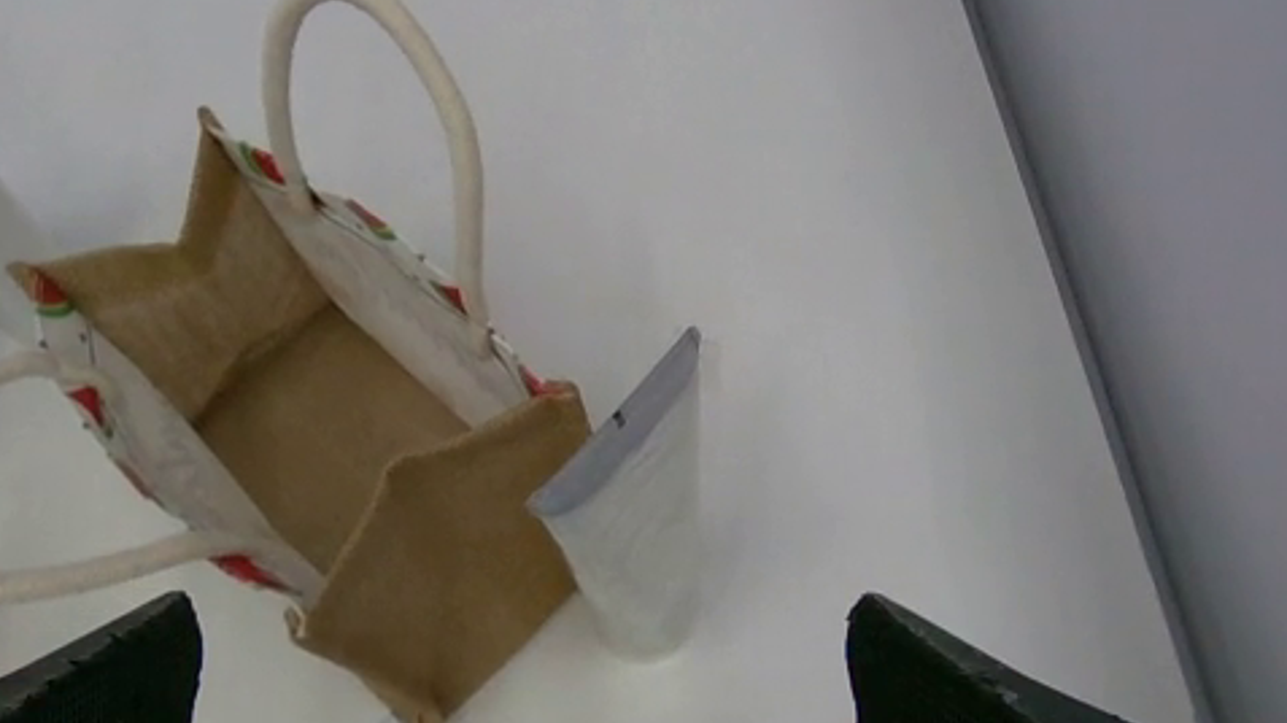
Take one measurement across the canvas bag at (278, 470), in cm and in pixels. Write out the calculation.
True size ≈ 24.9 cm
Endpoints: (74, 256), (482, 683)
Apparent size = √((482 - 74)² + (683 - 256)²) = 591 px
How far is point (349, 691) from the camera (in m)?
0.49
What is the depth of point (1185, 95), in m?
0.46
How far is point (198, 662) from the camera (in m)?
0.15
